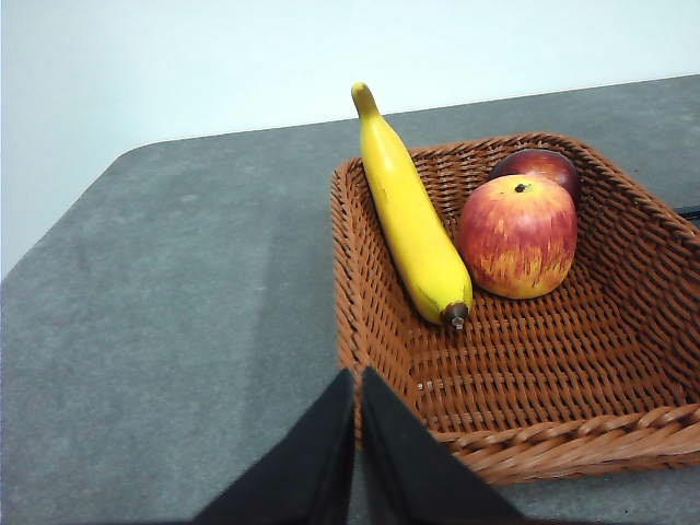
how far is the red-and-yellow apple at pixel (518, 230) from the camera along each axis (x right, y down, z forward)? give three numbers in inches. -> (3.5, -0.7, 11.0)
Write the position of the long yellow banana relative to the camera as x, y, z, in inches, using the axes x right, y down, z forward. -> (1.6, 0.2, 10.8)
